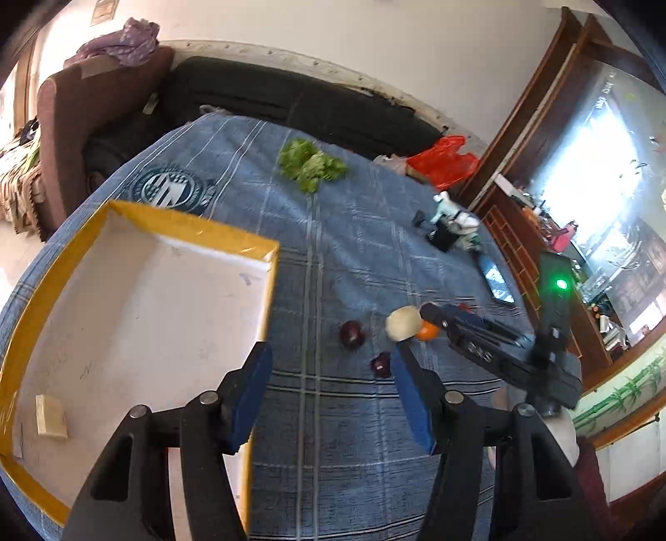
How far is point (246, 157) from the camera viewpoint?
16.86 inches

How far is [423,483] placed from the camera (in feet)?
0.60

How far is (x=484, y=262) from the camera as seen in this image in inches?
20.10

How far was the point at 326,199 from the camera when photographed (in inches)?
17.13

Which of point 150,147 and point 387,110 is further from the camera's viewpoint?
point 387,110

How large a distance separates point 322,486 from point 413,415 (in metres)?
0.16

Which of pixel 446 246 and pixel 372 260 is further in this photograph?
pixel 446 246

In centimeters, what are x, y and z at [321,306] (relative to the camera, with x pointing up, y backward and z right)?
(-3.0, -28.6, -1.2)

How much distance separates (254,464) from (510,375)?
0.671 feet

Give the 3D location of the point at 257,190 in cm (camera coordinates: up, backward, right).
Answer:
(14.1, -37.5, -11.8)

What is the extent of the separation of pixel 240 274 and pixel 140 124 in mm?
1289

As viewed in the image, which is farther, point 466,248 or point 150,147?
point 466,248

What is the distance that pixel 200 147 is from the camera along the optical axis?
1.305 feet

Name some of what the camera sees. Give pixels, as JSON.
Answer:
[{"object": "pale chunk", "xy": [51, 416]}, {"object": "yellow-rimmed white box", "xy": [266, 286]}]

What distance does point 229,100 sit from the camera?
3.558 ft

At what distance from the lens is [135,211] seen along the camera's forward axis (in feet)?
0.73

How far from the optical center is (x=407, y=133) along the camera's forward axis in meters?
1.32

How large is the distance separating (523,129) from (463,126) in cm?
46.8
